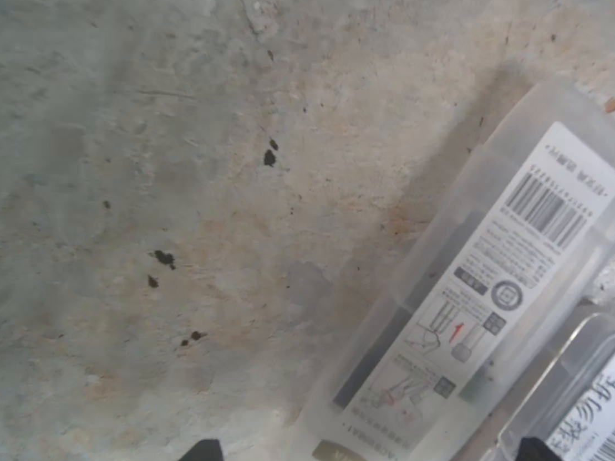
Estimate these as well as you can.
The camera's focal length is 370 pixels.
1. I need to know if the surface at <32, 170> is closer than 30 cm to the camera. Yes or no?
yes
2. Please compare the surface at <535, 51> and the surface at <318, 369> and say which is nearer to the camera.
the surface at <535, 51>
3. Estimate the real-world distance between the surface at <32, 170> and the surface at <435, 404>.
13.5 cm
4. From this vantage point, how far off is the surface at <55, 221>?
13.0 cm
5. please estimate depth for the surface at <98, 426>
14.3 cm
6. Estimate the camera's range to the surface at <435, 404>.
10.0 cm
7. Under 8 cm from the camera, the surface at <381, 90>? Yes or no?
no
